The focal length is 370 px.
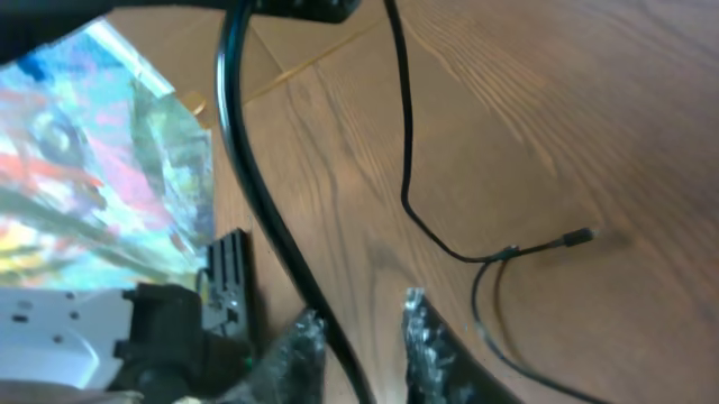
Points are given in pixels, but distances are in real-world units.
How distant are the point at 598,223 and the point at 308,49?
1.991 ft

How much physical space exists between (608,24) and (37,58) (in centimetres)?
89.7

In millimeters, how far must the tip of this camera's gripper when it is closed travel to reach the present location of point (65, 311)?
277

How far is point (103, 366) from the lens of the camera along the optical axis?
263 mm

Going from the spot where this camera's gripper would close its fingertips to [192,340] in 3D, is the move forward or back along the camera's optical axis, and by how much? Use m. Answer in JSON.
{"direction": "forward", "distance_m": 0.220}

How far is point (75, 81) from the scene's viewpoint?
2.174 feet

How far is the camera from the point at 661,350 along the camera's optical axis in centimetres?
27.7

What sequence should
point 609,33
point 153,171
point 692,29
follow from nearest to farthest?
point 692,29 < point 609,33 < point 153,171

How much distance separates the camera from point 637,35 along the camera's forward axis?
45.1 cm

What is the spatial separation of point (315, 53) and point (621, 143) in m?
0.57

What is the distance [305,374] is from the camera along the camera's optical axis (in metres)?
0.06

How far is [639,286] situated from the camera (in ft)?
1.00

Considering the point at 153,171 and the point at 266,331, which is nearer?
the point at 266,331

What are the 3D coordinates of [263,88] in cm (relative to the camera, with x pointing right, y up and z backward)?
(-19.5, 23.6, -76.6)

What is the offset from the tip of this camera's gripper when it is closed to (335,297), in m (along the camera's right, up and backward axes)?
(-0.024, -0.079, -0.329)

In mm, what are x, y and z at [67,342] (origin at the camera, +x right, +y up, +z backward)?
(-204, -101, -255)

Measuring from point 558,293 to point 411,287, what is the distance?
5.47 inches

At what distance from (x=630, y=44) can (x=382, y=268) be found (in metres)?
0.41

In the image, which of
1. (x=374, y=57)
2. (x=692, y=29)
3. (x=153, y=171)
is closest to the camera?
(x=692, y=29)

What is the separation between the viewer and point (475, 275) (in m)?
0.37

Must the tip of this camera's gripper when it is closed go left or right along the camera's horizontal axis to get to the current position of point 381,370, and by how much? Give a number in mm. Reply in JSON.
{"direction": "right", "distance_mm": 25}

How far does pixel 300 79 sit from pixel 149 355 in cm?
58.6

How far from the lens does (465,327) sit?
34.5 cm

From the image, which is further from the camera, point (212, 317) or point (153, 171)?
point (153, 171)

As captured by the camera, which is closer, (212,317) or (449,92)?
(212,317)

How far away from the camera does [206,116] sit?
0.78 m

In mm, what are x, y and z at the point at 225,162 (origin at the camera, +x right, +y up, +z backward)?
(-246, 72, -685)
